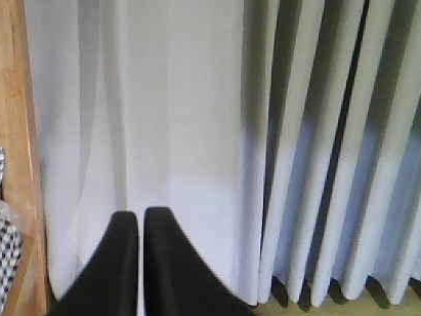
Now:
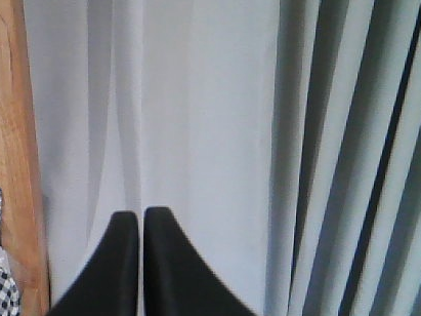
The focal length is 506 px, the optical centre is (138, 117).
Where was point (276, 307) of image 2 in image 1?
[249, 264]
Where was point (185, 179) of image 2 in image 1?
[165, 142]
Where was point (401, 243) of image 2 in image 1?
[359, 205]
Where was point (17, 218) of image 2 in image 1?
[18, 173]
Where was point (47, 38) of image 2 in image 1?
[42, 17]
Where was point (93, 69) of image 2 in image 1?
[83, 45]
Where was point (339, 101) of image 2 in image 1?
[300, 74]
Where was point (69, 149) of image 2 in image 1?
[62, 116]
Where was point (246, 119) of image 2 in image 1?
[217, 88]
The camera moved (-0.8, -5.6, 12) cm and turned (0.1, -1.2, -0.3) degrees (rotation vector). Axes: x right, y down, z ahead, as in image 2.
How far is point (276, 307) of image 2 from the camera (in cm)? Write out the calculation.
Match in image 1: (249, 264)
Lens distortion: small
With the camera's turn undone = (249, 264) rotated by (-0.1, 1.2, 0.3) degrees = (259, 266)
Disparity in y = 266 - 307 = -41 px
Pixels from centre = 266 - 117 = 149 px
Depth = (focal length * move down - pixels from centre * move ahead) / disparity = (506 * (-5.6) - 149 * 12) / (-41) = (-2833.6 - 1788) / (-41) = -4621.6 / (-41) = 112.7 cm
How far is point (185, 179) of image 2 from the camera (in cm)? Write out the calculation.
Match in image 1: (165, 142)
Lens distortion: small
With the camera's turn undone = (165, 142) rotated by (-0.1, 1.2, 0.3) degrees = (176, 143)
Disparity in y = 143 - 179 = -36 px
Pixels from centre = 143 - 117 = 26 px
Depth = (focal length * move down - pixels from centre * move ahead) / disparity = (506 * (-5.6) - 26 * 12) / (-36) = (-2833.6 - 312) / (-36) = -3145.6 / (-36) = 87.4 cm
